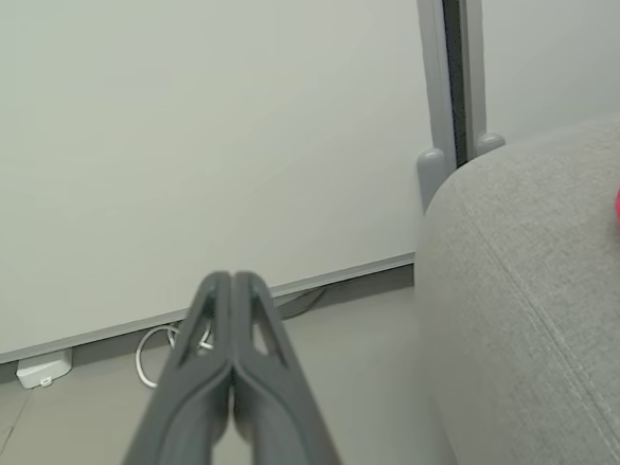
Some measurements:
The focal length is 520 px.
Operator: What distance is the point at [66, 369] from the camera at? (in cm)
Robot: 88.1 cm
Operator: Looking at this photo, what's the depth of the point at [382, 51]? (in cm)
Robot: 68.5 cm
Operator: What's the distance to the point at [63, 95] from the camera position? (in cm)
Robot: 64.8 cm
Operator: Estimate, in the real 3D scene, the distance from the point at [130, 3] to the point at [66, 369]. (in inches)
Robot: 24.9 in
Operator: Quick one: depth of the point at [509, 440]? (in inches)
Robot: 12.1 in
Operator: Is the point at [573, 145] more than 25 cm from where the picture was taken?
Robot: yes
